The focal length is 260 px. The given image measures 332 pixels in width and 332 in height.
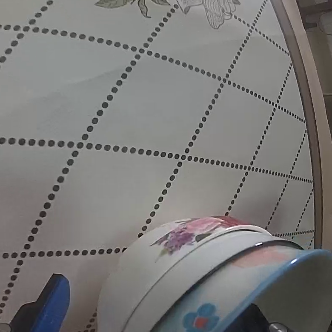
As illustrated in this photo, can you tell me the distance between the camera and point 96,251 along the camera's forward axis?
0.436 feet

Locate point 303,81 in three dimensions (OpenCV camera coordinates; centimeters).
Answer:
(13.8, -8.9, 22.7)

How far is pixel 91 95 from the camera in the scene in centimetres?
12.3

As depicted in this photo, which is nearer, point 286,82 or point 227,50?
point 227,50

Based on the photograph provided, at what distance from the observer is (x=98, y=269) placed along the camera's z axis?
13.4 centimetres

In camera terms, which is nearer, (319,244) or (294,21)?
(294,21)

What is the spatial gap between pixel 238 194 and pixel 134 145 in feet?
0.30

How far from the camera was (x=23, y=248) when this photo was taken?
11.1cm

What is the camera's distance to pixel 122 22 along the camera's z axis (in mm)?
127

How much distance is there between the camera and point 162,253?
0.10 meters

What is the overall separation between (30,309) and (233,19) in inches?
8.36

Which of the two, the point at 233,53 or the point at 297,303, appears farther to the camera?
the point at 233,53

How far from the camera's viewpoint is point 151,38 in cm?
13.7

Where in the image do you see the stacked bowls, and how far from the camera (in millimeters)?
(178, 302), 73 millimeters

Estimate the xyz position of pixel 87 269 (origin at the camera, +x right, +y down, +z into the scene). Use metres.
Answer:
(-0.043, 0.057, 0.131)

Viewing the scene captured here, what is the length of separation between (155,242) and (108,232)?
0.121 feet

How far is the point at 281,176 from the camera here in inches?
8.52

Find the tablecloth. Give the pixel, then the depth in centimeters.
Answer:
(8, 111), 10.2 centimeters

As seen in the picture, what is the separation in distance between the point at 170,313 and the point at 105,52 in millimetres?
122
